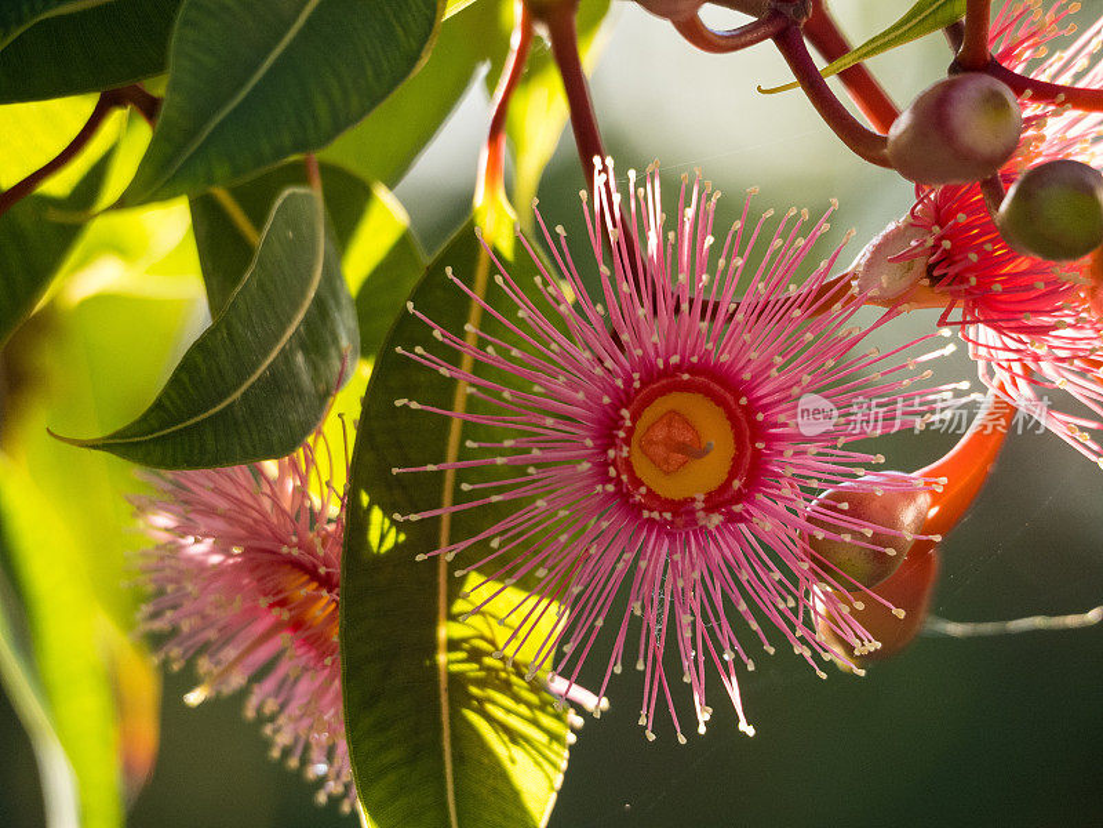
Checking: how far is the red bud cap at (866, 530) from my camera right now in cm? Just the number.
12.8
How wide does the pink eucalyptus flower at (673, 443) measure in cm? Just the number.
4.5
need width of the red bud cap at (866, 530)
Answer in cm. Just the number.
1.0
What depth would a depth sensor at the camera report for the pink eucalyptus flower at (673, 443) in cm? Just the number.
14.0
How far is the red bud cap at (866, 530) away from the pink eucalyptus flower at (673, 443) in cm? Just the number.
2.0
